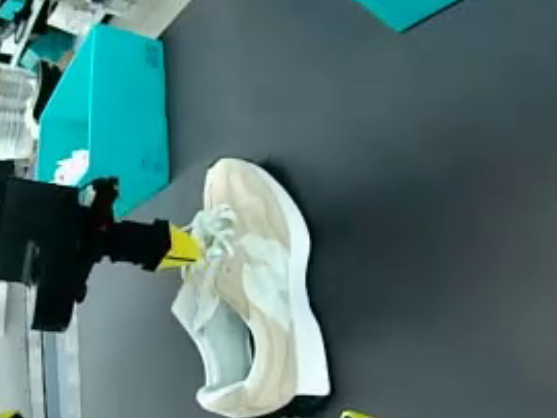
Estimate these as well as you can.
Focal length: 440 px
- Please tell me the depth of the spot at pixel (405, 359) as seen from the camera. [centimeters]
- 35 cm.
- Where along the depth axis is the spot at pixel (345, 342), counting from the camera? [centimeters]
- 40 cm.
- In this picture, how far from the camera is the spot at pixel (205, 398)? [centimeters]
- 37 cm.
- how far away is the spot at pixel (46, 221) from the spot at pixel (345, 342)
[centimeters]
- 29 cm.
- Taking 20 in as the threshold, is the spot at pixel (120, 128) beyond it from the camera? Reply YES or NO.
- YES.
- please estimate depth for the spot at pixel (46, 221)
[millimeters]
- 281 mm.
